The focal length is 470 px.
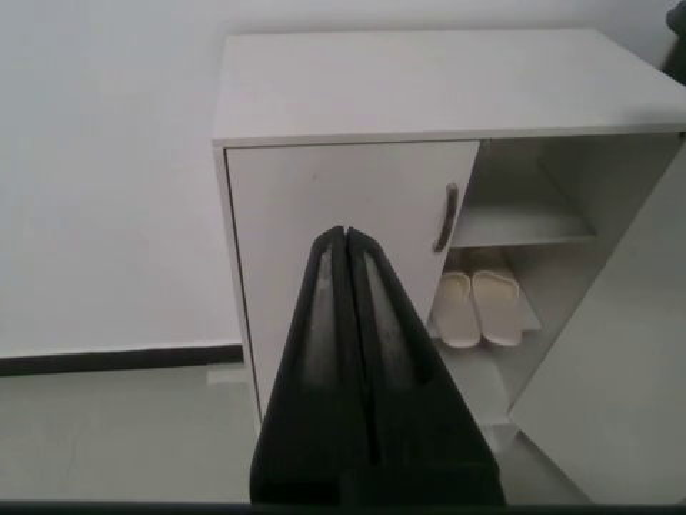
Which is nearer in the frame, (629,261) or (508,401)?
(629,261)

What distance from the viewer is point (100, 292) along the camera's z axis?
3.387 ft

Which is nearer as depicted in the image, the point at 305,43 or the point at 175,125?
the point at 305,43

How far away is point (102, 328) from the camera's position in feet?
3.674

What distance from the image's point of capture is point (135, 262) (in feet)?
3.224

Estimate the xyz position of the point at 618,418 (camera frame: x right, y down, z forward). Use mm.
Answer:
(465, 274, 822)

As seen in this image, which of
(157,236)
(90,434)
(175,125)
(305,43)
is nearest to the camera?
(305,43)

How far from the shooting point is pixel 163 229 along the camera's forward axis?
931 millimetres

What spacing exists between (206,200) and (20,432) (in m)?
0.805

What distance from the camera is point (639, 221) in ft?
2.226

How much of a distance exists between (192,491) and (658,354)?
0.969 m

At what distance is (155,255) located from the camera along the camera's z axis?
97.7cm

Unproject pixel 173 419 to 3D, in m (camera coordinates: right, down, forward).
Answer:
(-0.438, 0.418, 1.161)

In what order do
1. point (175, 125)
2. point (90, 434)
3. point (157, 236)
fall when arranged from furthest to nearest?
point (90, 434), point (157, 236), point (175, 125)

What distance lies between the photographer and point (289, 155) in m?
0.488

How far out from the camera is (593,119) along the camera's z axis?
1.780ft

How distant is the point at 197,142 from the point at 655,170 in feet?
2.287

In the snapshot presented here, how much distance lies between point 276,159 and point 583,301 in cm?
58.4

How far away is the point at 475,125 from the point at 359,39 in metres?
0.267

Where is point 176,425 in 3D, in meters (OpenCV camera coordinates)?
(-0.428, 0.430, 1.154)

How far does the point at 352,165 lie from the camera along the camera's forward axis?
513 mm

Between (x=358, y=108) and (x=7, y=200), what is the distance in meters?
0.726

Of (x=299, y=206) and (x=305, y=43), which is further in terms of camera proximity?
(x=305, y=43)
